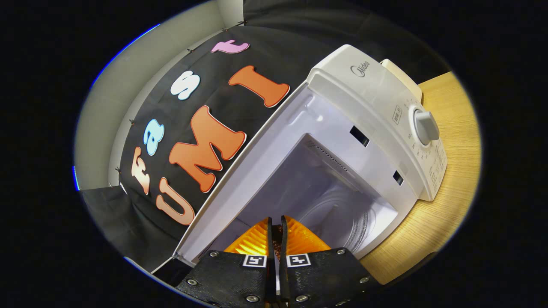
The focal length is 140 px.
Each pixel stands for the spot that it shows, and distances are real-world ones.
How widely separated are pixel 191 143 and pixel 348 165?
0.67 meters

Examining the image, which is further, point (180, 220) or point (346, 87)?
point (180, 220)

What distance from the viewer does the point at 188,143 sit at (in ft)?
1.88

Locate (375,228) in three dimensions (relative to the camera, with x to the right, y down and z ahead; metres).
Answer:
(0.137, 0.111, 0.127)

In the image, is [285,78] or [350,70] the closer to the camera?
[350,70]

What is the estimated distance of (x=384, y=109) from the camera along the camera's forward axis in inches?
2.77

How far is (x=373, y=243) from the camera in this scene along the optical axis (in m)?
0.12

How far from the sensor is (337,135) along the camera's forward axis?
10.1 cm

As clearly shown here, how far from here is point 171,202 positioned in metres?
0.59

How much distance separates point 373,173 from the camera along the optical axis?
10.2cm

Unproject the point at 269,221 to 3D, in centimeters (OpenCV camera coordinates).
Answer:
(-0.6, 7.2, 12.1)

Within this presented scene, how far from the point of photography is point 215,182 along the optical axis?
1.878 feet

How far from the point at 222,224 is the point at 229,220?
0.40 inches

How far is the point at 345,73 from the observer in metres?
0.07

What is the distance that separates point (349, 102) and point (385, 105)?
0.03m

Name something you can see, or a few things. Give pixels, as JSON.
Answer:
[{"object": "oven", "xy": [325, 170]}]

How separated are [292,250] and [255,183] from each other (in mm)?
63

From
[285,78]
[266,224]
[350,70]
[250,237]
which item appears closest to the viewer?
[350,70]
